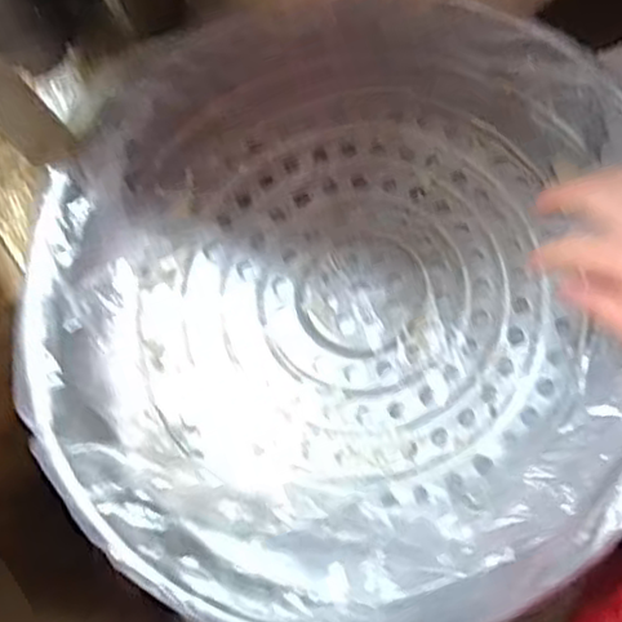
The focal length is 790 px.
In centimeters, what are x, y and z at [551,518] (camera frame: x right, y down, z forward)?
(12.3, 10.5, 39.9)

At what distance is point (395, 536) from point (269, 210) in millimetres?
243

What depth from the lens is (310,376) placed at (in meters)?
0.549

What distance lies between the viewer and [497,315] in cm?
54.1

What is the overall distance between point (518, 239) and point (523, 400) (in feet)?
0.379

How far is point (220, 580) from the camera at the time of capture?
0.458 metres

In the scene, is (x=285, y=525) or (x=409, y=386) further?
(x=409, y=386)

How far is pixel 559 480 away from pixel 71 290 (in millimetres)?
308

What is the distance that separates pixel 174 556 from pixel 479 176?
324mm

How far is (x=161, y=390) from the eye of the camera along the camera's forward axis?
0.566m

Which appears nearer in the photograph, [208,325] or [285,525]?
[285,525]

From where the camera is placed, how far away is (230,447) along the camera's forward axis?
1.813ft

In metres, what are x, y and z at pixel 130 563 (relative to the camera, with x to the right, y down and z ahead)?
(-0.097, 0.138, 0.469)

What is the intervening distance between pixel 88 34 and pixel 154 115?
153 millimetres

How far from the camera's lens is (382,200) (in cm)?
56.8

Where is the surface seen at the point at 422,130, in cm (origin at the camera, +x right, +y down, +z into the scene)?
(8.4, -13.6, 57.7)

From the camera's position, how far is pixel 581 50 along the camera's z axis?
1.650ft

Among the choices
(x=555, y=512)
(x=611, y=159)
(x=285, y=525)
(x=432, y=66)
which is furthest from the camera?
(x=432, y=66)

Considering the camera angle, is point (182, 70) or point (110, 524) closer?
point (110, 524)

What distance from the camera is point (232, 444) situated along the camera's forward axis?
553 mm

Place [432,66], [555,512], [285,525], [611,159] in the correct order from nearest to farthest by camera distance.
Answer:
[555,512] → [285,525] → [611,159] → [432,66]

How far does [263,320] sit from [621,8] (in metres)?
0.380

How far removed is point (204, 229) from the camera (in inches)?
22.82
